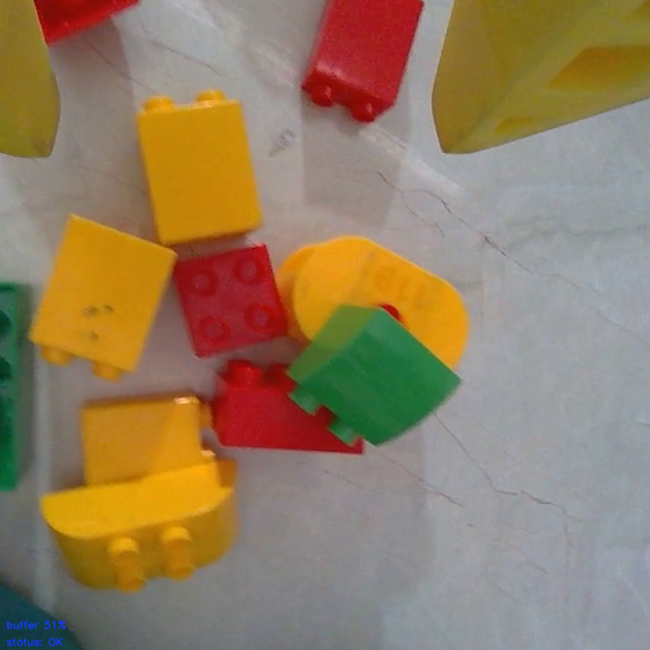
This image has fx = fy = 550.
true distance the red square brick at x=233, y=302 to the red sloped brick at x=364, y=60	0.09 metres
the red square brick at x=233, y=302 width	0.03 metres
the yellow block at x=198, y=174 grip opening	0.03 metres
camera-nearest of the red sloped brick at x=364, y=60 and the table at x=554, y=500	The red sloped brick
